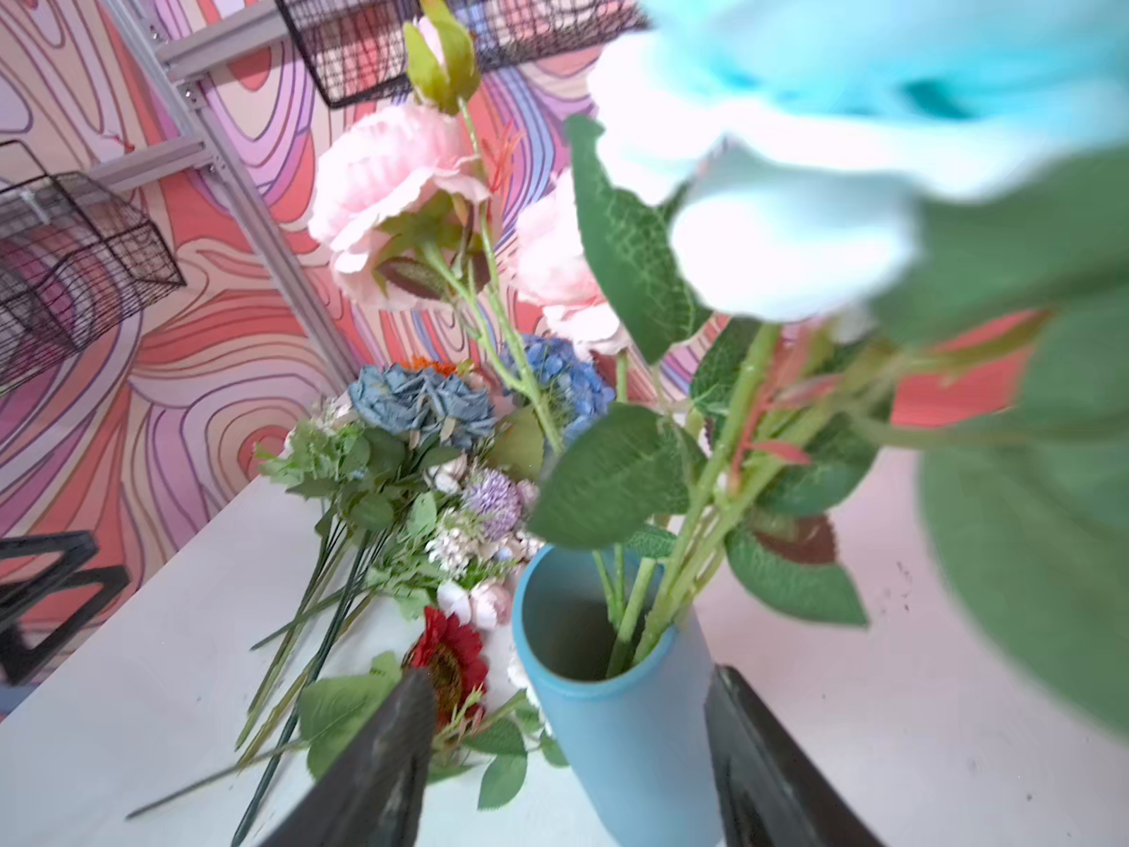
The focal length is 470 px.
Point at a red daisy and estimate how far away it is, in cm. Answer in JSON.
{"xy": [448, 651], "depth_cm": 37.6}
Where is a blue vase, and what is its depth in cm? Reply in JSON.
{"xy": [626, 725], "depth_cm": 18.7}
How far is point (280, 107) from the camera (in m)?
0.601
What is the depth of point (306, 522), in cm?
60.5
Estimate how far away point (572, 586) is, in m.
0.227
